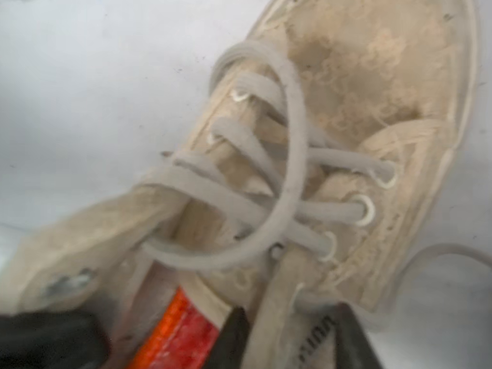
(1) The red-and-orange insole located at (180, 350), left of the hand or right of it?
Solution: Going by the photo, left.
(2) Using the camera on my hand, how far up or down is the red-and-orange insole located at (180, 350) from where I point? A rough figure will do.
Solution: About 1cm down.
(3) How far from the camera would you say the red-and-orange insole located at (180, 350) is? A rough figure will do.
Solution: 10cm or so.
